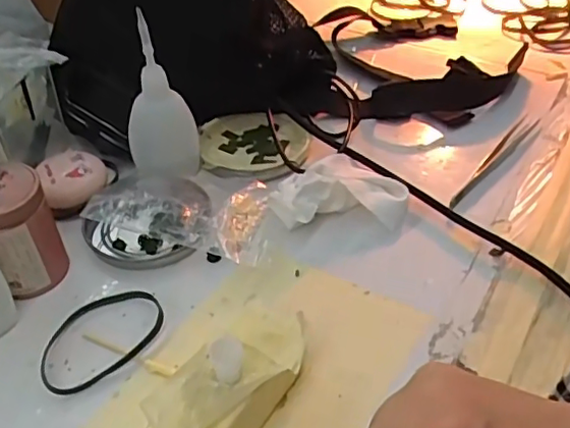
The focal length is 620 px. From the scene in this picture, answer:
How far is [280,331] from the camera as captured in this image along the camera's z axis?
0.931 ft

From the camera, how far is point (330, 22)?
22.66 inches

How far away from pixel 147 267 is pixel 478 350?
190mm

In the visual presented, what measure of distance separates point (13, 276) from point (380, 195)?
22.1 centimetres

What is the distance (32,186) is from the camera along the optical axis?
323 mm

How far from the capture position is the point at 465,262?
36.3 centimetres

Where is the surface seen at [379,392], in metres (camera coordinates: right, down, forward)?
(0.045, 0.086, 0.297)

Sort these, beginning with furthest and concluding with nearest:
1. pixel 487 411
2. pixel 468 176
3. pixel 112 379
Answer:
pixel 468 176, pixel 112 379, pixel 487 411

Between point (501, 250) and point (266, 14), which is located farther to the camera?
point (266, 14)

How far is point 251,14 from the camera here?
44.9cm

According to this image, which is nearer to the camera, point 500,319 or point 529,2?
point 500,319

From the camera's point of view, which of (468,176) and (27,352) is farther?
(468,176)

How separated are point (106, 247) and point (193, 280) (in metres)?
0.064

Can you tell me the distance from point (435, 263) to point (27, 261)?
0.230 m

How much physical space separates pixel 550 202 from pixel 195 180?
0.746 ft

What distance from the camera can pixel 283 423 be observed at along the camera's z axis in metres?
0.290

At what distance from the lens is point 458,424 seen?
178 millimetres

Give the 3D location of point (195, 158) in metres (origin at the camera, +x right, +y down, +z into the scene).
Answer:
(-0.061, -0.038, 0.420)

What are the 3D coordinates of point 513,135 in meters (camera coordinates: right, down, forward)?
(0.164, -0.057, 0.446)

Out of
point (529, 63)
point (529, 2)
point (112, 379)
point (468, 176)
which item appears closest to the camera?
point (112, 379)

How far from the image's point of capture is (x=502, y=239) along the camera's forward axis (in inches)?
14.09

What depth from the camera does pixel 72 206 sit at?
1.284 ft

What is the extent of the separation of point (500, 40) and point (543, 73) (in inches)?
2.65
